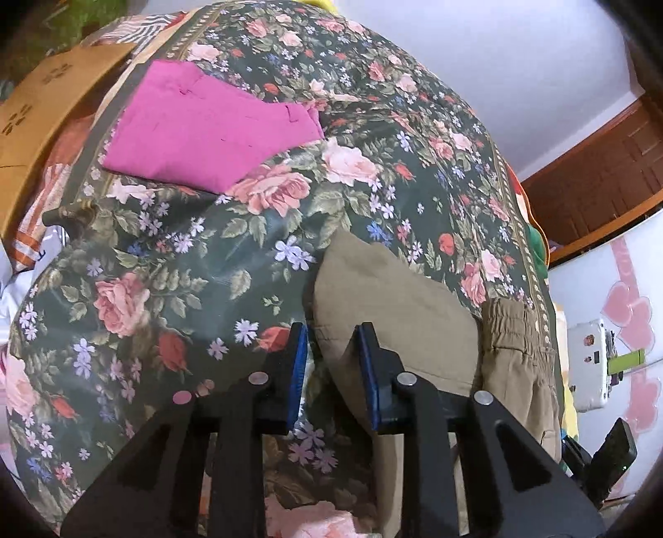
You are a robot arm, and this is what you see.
Question: What depth would a depth sensor at the camera report for the surface at <402, 394>? Use cm. Format: JSON
Answer: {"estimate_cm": 7.4}

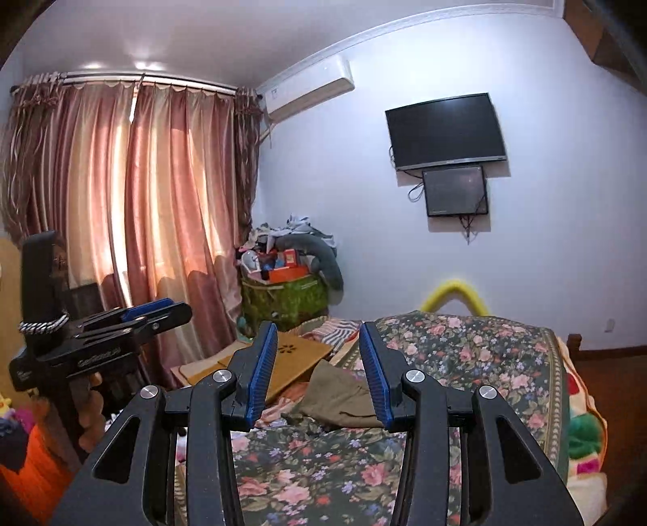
Question: What depth would a depth sensor at the camera report for the pants seen at <344, 399>? Use cm. Format: JSON
Answer: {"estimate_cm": 56.9}

